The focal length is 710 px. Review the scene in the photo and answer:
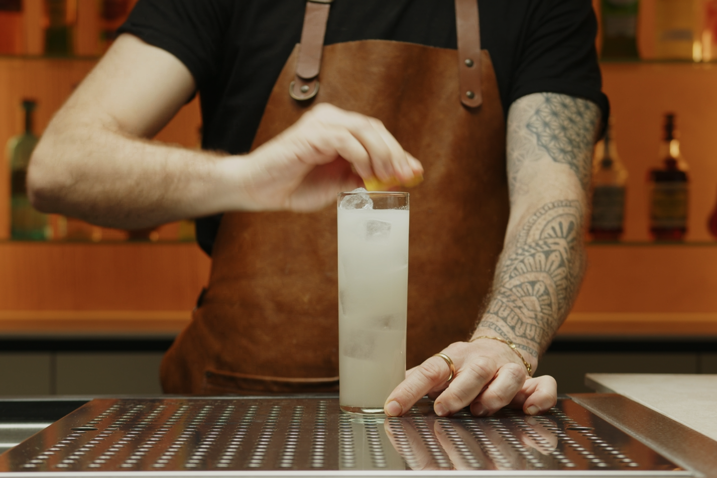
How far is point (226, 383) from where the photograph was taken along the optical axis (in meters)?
1.19

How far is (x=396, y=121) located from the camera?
4.09 ft

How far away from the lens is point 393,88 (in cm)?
125

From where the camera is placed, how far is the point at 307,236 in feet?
3.97

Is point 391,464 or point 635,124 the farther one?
point 635,124

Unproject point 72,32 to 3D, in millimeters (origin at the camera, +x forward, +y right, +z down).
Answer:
(2223, -889, -642)

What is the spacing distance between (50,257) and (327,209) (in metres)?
1.41

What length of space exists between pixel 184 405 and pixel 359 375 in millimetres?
212

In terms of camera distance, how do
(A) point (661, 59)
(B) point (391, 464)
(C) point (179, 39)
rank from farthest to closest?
1. (A) point (661, 59)
2. (C) point (179, 39)
3. (B) point (391, 464)

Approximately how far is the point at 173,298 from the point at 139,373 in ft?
1.29

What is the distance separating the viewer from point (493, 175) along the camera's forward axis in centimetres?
127

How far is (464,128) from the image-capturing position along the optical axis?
1.24 meters

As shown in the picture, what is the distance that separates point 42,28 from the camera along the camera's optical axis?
2227 millimetres

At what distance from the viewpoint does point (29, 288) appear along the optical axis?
2258mm

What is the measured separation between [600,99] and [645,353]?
932mm

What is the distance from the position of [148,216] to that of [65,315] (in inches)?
53.3

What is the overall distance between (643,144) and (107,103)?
1.73 metres

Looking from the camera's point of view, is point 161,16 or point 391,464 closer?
point 391,464

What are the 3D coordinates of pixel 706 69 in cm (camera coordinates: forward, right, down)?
(220, 107, -52)

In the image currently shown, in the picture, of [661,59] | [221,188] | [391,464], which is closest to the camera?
[391,464]

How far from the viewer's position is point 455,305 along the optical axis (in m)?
1.21

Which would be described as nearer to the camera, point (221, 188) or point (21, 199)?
point (221, 188)

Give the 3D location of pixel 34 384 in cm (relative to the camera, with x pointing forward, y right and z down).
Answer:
(191, -86, 39)
